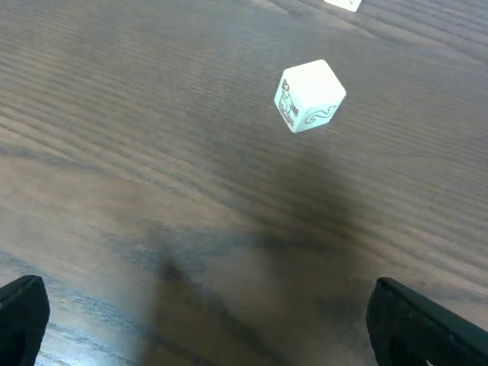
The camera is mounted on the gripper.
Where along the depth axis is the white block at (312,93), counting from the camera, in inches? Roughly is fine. roughly 8 in
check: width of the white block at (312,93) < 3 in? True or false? true
